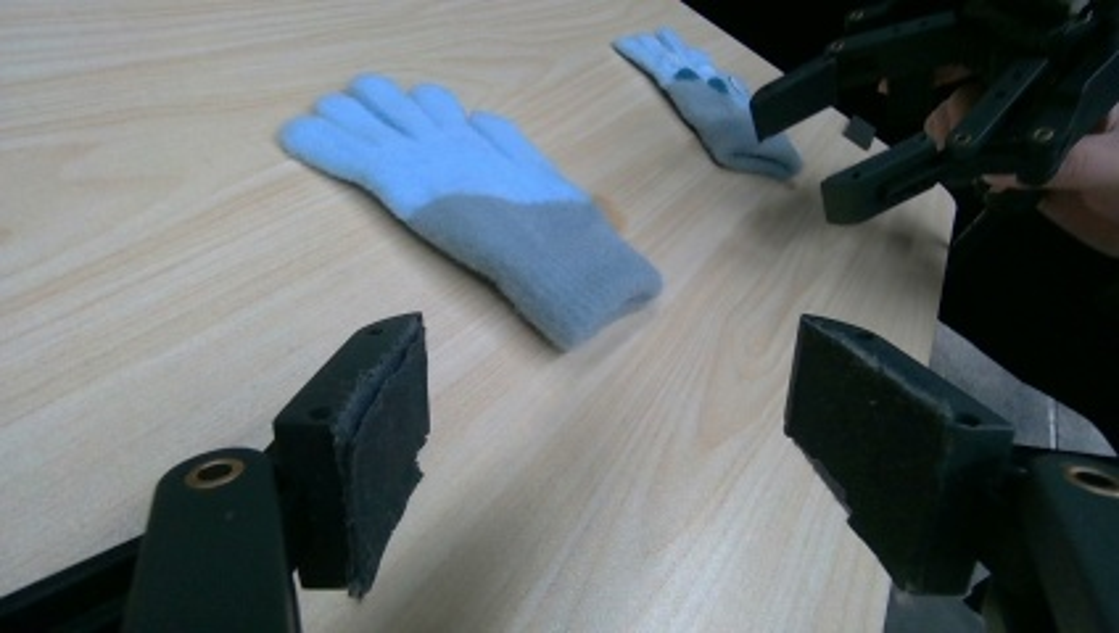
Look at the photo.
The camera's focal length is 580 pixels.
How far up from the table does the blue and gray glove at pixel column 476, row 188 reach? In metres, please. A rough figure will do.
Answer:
About 0.02 m.
